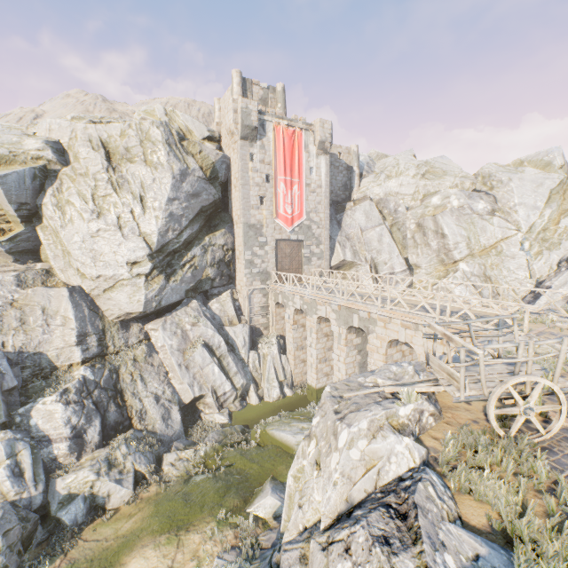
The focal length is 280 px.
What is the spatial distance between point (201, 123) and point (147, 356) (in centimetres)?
1967

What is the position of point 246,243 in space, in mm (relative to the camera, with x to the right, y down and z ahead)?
(-3146, -3368, 23688)

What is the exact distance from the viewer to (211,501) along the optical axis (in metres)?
11.8

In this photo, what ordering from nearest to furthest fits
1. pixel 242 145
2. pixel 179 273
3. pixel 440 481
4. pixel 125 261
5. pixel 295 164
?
pixel 440 481, pixel 125 261, pixel 179 273, pixel 242 145, pixel 295 164

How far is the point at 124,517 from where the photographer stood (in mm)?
12328

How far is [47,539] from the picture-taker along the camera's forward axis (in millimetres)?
12117

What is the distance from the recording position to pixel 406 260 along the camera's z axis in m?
29.9

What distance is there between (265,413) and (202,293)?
10867 mm

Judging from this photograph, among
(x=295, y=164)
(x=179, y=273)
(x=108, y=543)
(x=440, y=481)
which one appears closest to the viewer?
(x=440, y=481)

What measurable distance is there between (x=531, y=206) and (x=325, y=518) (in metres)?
32.7

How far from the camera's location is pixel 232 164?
79.5 feet

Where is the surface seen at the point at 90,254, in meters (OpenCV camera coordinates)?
(-12.82, -1.97, 18.86)

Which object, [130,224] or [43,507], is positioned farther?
[130,224]

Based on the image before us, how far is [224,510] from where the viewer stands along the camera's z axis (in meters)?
11.0

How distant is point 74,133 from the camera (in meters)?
20.5

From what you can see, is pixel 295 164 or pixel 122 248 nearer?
pixel 122 248

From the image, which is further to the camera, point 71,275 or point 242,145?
point 242,145

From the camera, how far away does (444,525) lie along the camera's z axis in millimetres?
3184

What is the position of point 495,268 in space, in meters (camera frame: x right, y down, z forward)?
(19.10, -1.40, 25.62)

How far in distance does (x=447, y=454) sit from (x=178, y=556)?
10.8 meters

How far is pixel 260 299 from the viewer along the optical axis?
81.6 feet

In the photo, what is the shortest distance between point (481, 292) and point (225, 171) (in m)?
24.9

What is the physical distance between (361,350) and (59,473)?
16.9 meters
